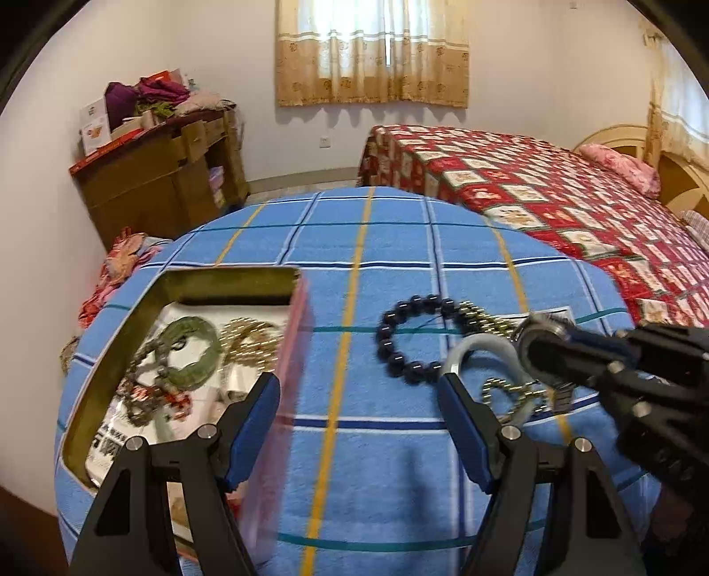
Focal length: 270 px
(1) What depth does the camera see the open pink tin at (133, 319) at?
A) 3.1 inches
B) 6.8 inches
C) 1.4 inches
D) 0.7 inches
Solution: B) 6.8 inches
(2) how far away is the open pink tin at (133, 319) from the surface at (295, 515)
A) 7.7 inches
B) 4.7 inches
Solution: A) 7.7 inches
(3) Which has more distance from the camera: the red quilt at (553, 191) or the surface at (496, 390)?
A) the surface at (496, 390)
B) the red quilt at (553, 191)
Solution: B) the red quilt at (553, 191)
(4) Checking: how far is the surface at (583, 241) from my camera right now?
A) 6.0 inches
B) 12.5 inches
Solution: B) 12.5 inches
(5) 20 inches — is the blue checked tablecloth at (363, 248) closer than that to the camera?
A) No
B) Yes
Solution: B) Yes
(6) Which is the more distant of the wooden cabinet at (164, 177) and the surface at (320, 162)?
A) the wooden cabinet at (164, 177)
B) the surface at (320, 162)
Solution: B) the surface at (320, 162)
